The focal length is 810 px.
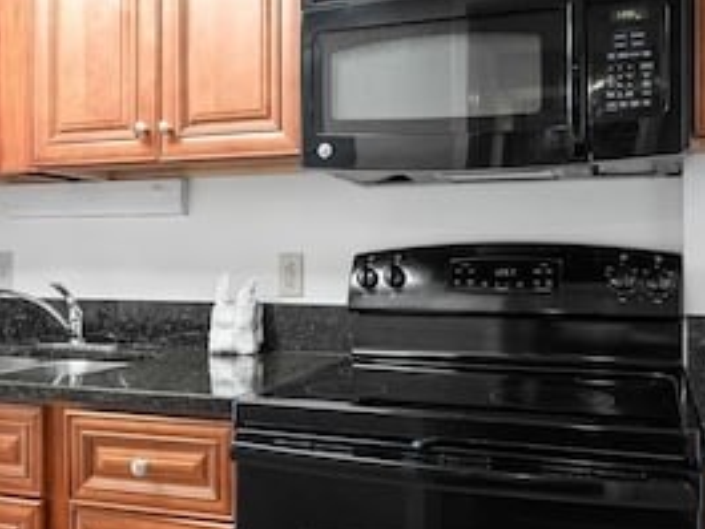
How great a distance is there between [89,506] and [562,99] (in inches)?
48.8

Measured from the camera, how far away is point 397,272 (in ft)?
6.56

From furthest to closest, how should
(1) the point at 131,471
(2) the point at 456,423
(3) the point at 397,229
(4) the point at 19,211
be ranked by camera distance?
(4) the point at 19,211, (3) the point at 397,229, (1) the point at 131,471, (2) the point at 456,423

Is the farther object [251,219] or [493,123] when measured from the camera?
[251,219]

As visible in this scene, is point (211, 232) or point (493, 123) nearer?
point (493, 123)

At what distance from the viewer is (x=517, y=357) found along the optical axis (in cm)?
187

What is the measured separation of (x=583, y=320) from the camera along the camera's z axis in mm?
1842

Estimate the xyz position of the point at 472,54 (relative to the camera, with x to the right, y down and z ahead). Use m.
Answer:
(0.24, -0.42, 1.59)

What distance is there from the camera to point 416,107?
5.38 ft

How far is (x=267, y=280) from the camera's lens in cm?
222

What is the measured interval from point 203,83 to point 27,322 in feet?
3.53

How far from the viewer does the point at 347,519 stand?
1456 mm

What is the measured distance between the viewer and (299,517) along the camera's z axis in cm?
149

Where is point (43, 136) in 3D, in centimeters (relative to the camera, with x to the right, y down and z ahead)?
(-78, -32, 206)

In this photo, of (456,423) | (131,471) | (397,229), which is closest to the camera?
(456,423)

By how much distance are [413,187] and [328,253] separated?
0.29 metres

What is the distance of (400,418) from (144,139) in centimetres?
98

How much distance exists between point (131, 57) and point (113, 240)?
641 mm

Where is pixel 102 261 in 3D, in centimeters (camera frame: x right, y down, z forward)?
(-73, -1, 242)

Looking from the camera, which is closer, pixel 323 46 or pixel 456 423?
pixel 456 423

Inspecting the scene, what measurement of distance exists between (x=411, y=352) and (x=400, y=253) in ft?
0.80

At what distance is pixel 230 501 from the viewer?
1.56 metres

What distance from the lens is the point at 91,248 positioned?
7.98 ft
